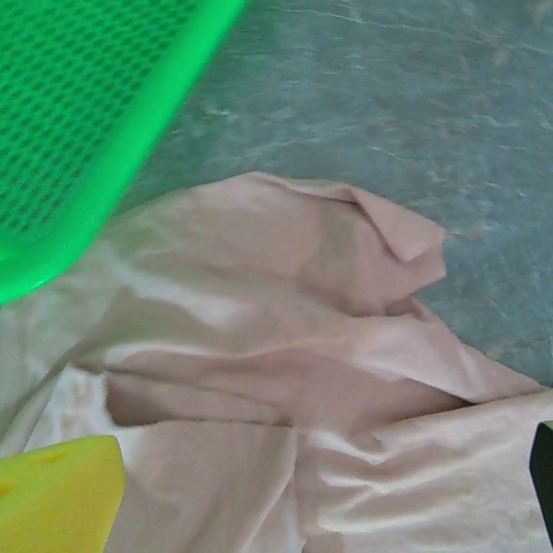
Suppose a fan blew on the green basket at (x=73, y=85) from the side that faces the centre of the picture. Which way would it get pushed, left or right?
left
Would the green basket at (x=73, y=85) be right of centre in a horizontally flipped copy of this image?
yes
